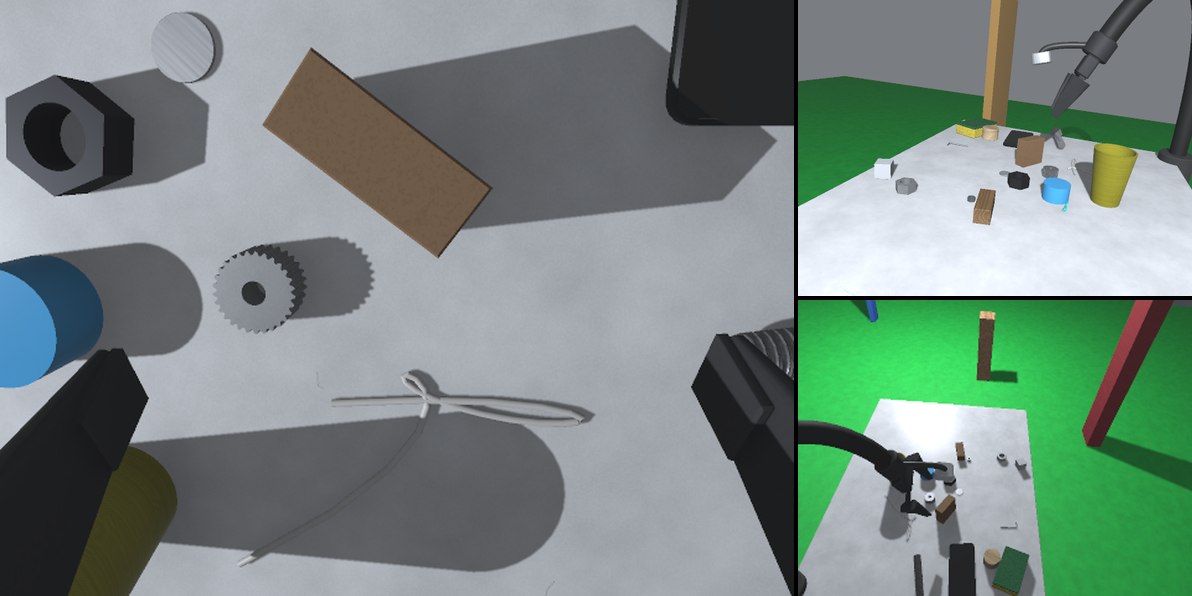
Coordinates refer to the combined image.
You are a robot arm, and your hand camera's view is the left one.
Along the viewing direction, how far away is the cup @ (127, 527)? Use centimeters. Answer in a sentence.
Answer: From the lens, the cup @ (127, 527) is about 22.2 cm away.
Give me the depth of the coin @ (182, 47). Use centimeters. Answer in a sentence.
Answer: The coin @ (182, 47) is at a depth of 21.2 cm.
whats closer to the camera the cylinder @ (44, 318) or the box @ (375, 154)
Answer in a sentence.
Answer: Weighing the cylinder @ (44, 318) against the box @ (375, 154) for camera distance, the nearer is the box.
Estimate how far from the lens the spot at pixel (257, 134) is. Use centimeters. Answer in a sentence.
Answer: By my estimate, the spot at pixel (257, 134) is 22.0 cm from the camera.
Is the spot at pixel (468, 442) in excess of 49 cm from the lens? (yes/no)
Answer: no
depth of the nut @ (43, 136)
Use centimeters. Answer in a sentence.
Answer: The distance from the camera to the nut @ (43, 136) comes out to 21.9 cm.
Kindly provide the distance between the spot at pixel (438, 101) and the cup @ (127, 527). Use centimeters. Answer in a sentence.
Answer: The spot at pixel (438, 101) and the cup @ (127, 527) sit about 20.8 cm from each other.
